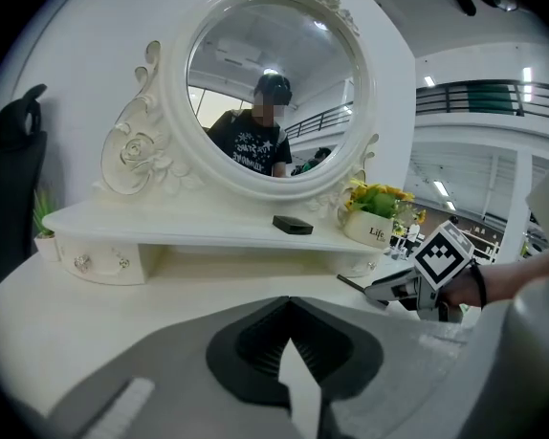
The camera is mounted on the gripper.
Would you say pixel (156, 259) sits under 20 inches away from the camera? yes
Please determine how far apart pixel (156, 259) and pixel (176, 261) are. 1.5 inches
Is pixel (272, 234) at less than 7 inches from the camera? no
